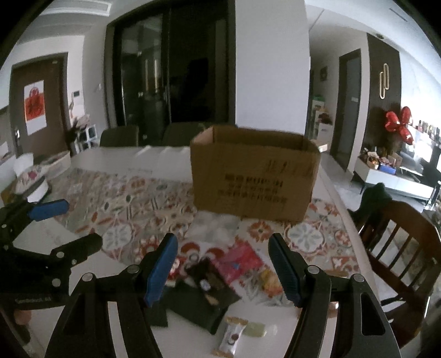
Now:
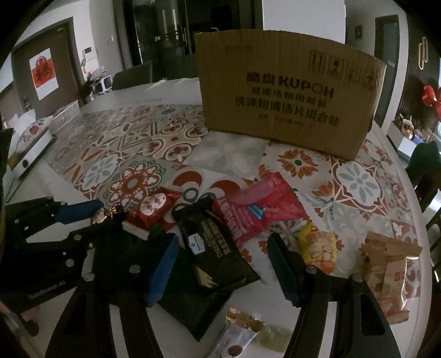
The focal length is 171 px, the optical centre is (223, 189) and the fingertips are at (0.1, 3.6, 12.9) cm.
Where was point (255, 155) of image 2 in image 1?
[231, 228]
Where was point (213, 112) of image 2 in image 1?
[201, 198]
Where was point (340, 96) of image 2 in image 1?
[287, 184]
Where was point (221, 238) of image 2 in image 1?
[218, 280]
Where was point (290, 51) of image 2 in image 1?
[254, 160]
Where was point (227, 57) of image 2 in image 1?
[211, 164]
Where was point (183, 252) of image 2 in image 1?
[197, 289]
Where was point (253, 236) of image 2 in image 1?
[235, 278]
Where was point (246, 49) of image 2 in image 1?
[224, 159]
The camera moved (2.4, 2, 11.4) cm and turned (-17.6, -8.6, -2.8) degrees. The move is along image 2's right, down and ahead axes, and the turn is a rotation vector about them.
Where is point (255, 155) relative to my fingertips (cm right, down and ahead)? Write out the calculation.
Match in image 1: (231, 228)
Lens distortion: too large to triangulate
Estimated depth ~ 20.9 cm
Right of the camera ~ 4.0 cm
Down from the camera ~ -4.4 cm
From the fingertips = (right, down, depth) - fingertips = (4.0, -4.4, 20.9) - (0.1, 3.6, 12.9) = (3.9, -8.0, 8.0) cm
Between the fingers? no
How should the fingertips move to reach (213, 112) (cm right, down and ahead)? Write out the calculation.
Match in image 1: (201, 198)
Lens distortion: too large to triangulate
Estimated depth ~ 22.5 cm
Right of the camera ~ -1.4 cm
Down from the camera ~ -11.0 cm
From the fingertips = (right, down, depth) - fingertips = (-1.4, -11.0, 22.5) - (0.1, 3.6, 12.9) = (-1.5, -14.6, 9.6) cm
Between the fingers? no
